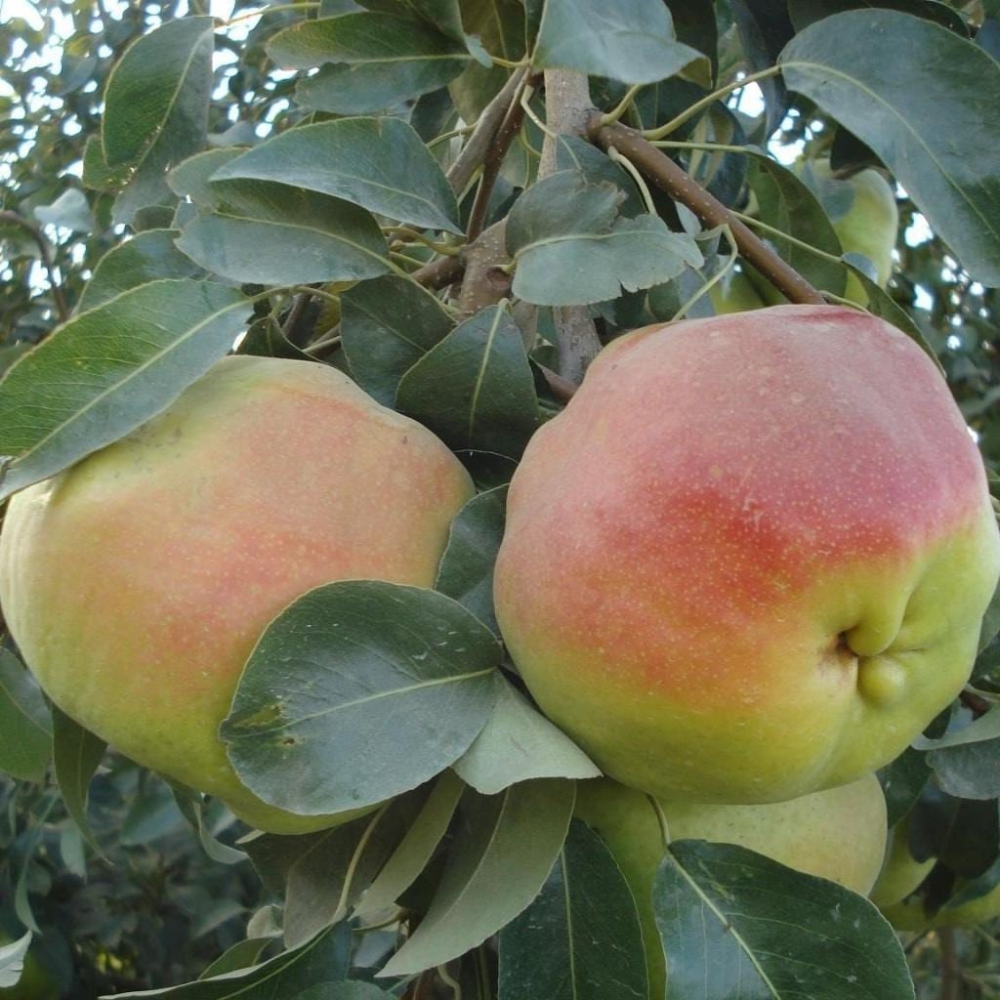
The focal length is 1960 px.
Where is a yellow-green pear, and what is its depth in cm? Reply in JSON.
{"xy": [899, 869], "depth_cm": 50.6}
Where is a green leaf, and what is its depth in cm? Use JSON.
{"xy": [360, 696], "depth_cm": 35.2}
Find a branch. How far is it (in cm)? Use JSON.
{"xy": [574, 123], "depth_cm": 42.5}
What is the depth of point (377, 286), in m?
0.400
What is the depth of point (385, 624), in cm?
35.5
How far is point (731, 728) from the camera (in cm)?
33.3
